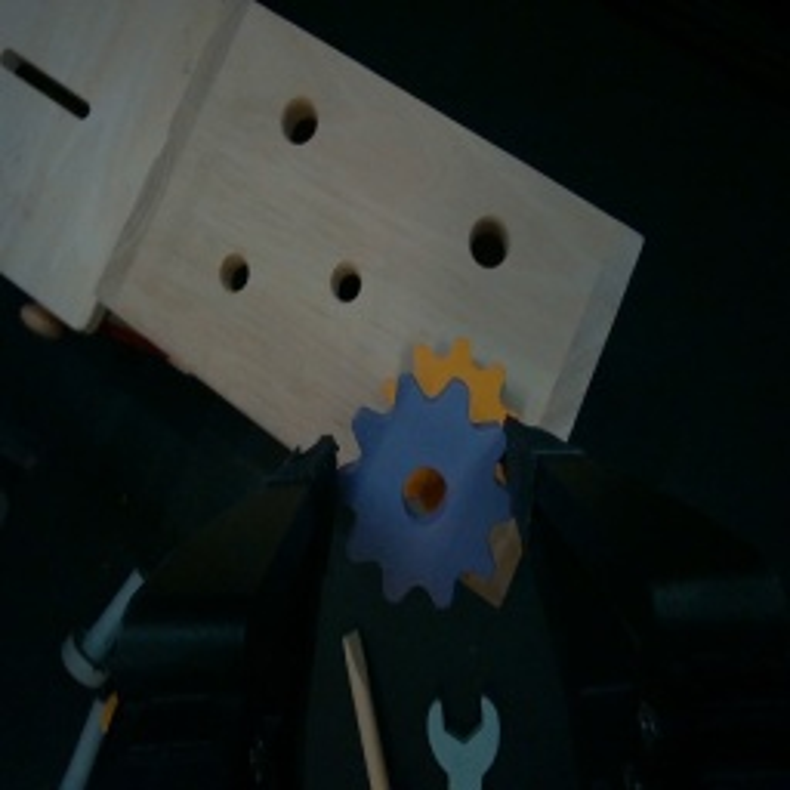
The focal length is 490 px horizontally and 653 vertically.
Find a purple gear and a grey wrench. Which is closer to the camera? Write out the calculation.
Purple gear: at (433, 553), depth ≈ 13.7 cm
Grey wrench: at (464, 760), depth ≈ 29.2 cm
Compare the depths: 13.7 < 29.2
Answer: purple gear
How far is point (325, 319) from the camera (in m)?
0.205
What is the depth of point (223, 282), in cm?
21.4
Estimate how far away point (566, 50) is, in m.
0.326
